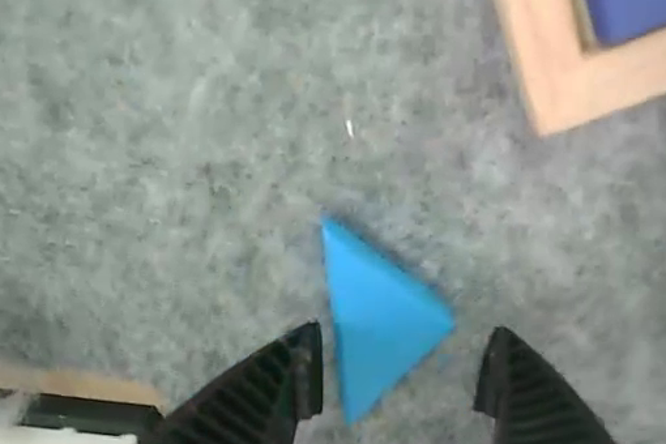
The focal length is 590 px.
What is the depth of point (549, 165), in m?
0.109
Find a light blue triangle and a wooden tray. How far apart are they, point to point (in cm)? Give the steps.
Light blue triangle: pixel (380, 315), depth ≈ 11.7 cm
Wooden tray: pixel (563, 67), depth ≈ 9.1 cm
Difference across the image ≈ 4.9 cm
Depth difference = 11.7 − 9.1 = 2.6 cm
Straight-line distance = √(difference across the image² + depth difference²) = √(4.9² + 2.6²) = 5.5 cm
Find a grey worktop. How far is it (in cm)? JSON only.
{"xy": [133, 93], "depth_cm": 10.6}
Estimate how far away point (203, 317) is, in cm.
12.9
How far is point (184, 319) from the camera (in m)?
0.130
